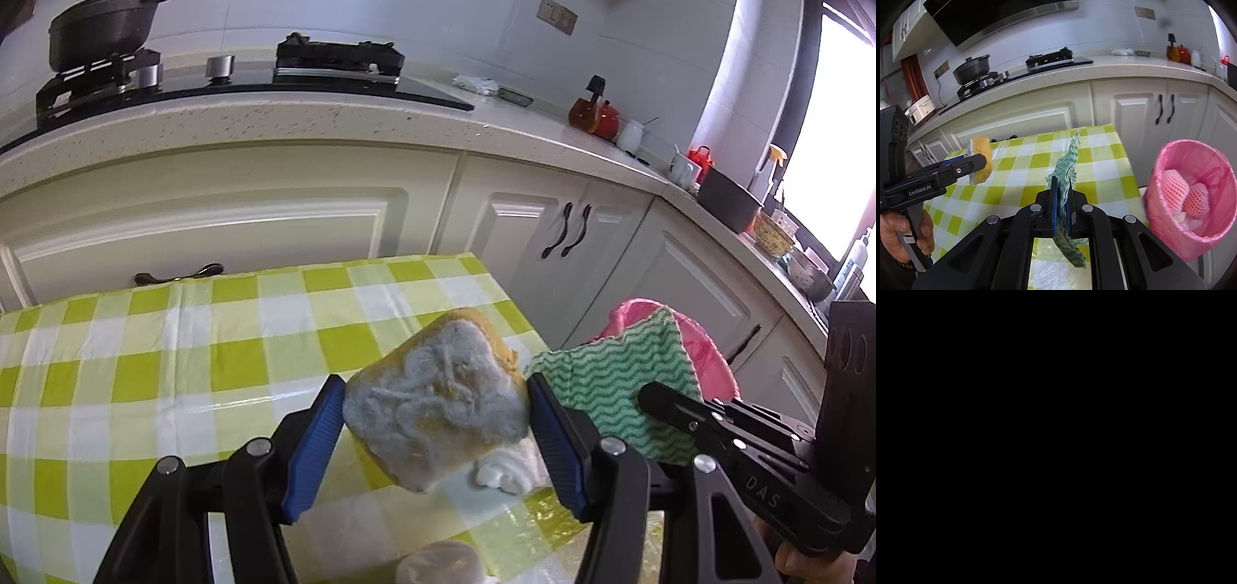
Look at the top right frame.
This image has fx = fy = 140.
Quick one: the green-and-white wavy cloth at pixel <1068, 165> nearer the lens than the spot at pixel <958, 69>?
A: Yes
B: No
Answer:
A
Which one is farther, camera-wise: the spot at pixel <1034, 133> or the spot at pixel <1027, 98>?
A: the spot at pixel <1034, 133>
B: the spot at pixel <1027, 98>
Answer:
A
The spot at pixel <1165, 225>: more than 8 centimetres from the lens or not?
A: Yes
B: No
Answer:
A
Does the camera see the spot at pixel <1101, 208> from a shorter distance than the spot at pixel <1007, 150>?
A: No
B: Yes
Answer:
B
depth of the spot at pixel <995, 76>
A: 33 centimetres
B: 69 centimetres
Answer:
B
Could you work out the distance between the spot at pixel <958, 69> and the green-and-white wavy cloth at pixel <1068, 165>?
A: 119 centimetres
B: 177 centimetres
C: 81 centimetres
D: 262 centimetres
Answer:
C
